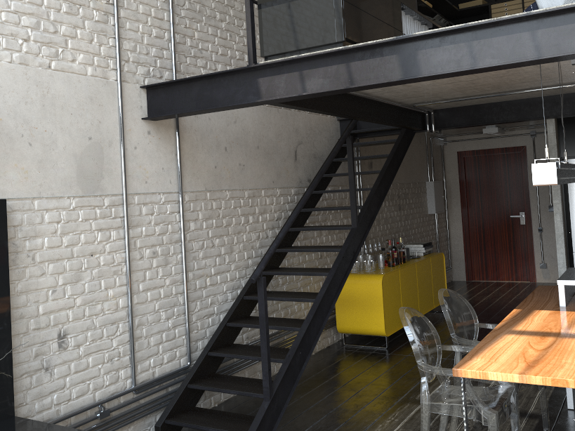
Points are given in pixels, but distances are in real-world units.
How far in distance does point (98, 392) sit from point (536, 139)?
8.24 meters

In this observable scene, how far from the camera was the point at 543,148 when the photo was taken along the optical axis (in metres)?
9.94

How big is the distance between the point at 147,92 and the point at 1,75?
3.83ft

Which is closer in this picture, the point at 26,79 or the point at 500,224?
the point at 26,79

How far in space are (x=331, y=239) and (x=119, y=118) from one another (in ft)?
10.8

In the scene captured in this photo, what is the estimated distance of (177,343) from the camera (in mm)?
4719

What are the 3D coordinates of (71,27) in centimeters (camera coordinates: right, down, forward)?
(-139, -121, 392)

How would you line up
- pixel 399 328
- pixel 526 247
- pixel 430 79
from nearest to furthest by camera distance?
pixel 430 79 → pixel 399 328 → pixel 526 247

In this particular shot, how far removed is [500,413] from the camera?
10.9 feet

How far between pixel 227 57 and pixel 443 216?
6240 millimetres

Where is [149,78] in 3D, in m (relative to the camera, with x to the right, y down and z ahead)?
(-1.02, -1.01, 4.52)

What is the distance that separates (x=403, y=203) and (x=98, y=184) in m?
5.68

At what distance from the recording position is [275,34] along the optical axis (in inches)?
154

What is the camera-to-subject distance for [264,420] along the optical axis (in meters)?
4.04

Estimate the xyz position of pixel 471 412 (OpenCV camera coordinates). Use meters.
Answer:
(0.99, 1.05, 3.43)

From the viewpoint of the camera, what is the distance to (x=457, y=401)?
11.5 feet

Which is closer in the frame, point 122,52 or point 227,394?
point 122,52

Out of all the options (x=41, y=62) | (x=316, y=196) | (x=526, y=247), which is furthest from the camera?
(x=526, y=247)

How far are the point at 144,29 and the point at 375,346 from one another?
4.00m

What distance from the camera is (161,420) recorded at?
427cm

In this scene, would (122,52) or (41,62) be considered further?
(122,52)

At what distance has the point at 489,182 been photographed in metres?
10.4

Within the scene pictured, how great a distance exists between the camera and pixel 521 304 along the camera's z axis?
4.68 m
